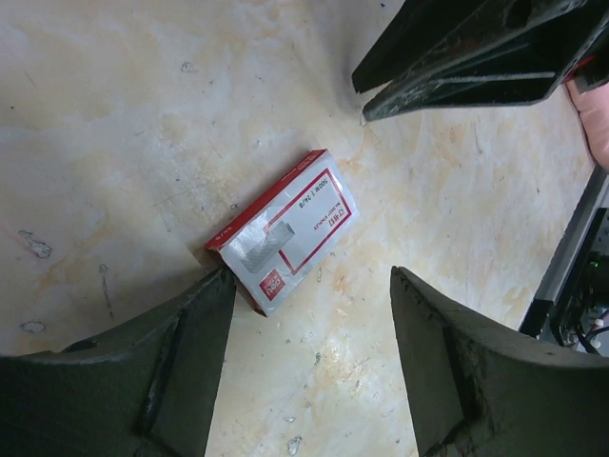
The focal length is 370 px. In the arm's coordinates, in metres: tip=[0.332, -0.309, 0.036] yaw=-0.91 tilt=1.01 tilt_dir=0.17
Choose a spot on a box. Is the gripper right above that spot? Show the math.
Box: at (276, 242)
Going straight down, the gripper lands at: (293, 273)
Offset right in the image: about -0.009 m
Offset up in the image: about 0.013 m
Image right, in the arm's axes = (cos(yaw), sin(yaw)) = (cos(-0.91), sin(-0.91)) = (0.614, -0.790)
Image up, in the arm's axes = (-sin(yaw), cos(yaw)) = (0.790, 0.614)
Move = offset right * image right + offset up * image up = -0.009 * (0.614, -0.790) + 0.013 * (0.790, 0.614) = (0.005, 0.015) m
Goal = tip + move = (0.332, -0.309) + (0.005, 0.015) = (0.337, -0.294) m
Distance to move = sqrt(0.005^2 + 0.015^2) = 0.016 m
Lined up (within 0.02 m)? 0.016 < 0.02, so yes
